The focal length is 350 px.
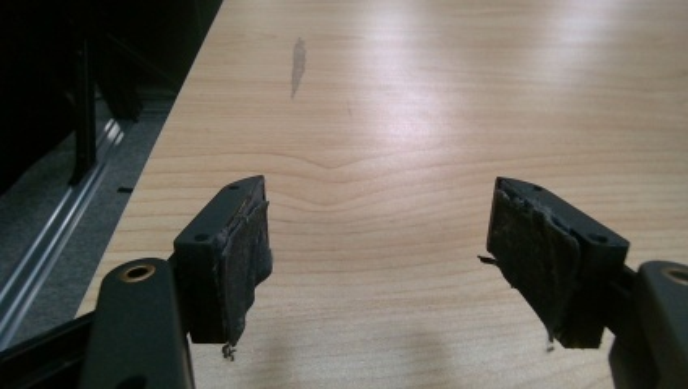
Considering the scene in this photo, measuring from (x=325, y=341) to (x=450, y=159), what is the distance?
115mm

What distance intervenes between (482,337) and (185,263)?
0.336 feet

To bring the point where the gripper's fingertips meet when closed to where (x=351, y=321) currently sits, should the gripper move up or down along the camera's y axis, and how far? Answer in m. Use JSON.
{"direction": "down", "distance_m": 0.043}

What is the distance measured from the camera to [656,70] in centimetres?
27.5

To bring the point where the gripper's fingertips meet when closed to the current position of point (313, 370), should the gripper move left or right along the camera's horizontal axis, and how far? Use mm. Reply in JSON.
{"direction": "left", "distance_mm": 19}

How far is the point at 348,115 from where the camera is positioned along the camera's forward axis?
20.9 centimetres

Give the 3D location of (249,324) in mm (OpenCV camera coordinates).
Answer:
(-33, 45, 121)

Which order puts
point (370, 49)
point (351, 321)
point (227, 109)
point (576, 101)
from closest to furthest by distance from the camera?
1. point (351, 321)
2. point (227, 109)
3. point (576, 101)
4. point (370, 49)

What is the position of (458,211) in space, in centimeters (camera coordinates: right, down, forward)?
(5.2, 0.8, 16.1)

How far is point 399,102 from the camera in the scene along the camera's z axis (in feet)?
0.730

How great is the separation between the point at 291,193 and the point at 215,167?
0.042 meters

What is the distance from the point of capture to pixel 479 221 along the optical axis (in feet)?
0.519

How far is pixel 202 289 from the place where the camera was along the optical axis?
0.223 ft

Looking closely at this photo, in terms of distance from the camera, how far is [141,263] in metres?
0.067

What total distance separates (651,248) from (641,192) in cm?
4.0

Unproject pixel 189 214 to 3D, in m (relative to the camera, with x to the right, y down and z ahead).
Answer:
(-0.067, 0.009, 0.151)

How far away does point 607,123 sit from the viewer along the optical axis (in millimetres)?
219

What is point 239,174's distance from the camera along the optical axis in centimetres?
17.0

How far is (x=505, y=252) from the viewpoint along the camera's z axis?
95 mm

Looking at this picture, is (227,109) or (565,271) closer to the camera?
(565,271)

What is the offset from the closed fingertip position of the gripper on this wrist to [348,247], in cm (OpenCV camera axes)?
(-0.8, 2.0, 3.3)

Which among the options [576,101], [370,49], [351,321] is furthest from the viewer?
[370,49]

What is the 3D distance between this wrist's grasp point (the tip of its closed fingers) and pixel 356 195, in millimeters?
54

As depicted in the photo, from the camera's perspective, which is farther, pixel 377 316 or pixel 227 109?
pixel 227 109

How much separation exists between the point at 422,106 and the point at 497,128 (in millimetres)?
46

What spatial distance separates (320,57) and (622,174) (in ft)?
0.662

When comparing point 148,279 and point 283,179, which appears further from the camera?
point 283,179
